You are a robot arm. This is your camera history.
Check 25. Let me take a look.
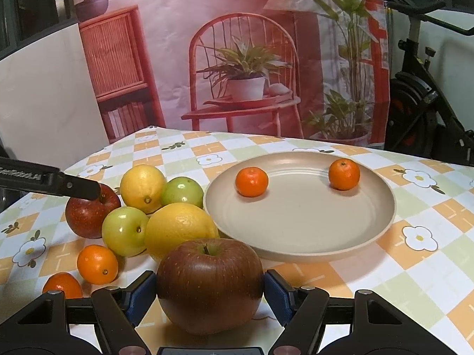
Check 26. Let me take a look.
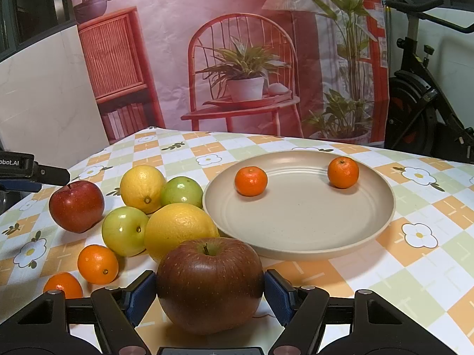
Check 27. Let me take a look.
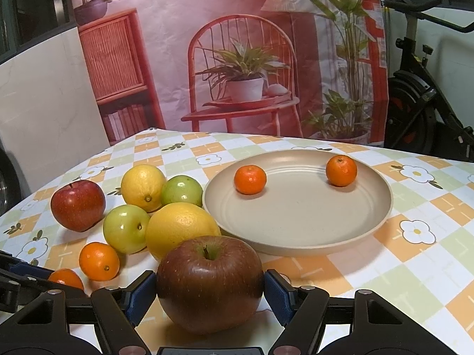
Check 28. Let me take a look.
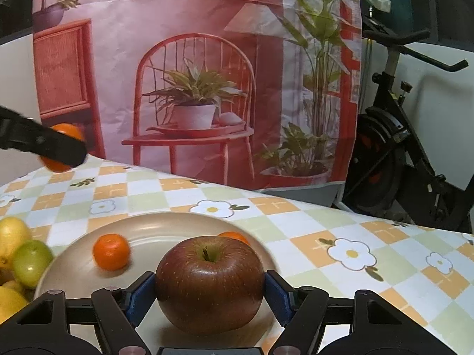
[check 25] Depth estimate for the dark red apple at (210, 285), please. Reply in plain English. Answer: From the look of it, the dark red apple at (210, 285) is 0.119 meters from the camera.
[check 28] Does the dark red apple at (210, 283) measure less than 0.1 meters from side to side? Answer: Yes
